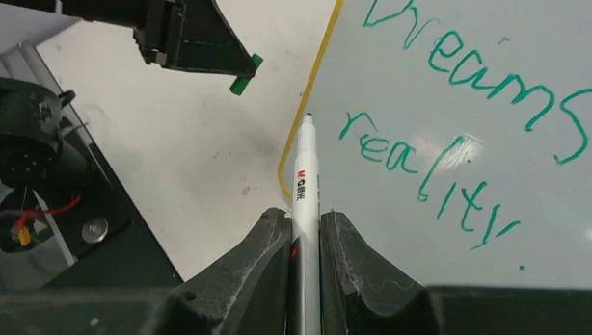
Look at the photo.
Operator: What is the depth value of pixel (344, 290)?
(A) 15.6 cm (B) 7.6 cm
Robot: (B)
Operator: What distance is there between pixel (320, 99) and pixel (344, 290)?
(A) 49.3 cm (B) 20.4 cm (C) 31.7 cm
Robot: (C)
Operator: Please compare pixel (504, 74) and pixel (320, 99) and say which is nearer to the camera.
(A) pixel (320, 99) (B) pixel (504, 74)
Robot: (B)
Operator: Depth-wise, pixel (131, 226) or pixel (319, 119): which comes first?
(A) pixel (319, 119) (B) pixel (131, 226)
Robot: (A)
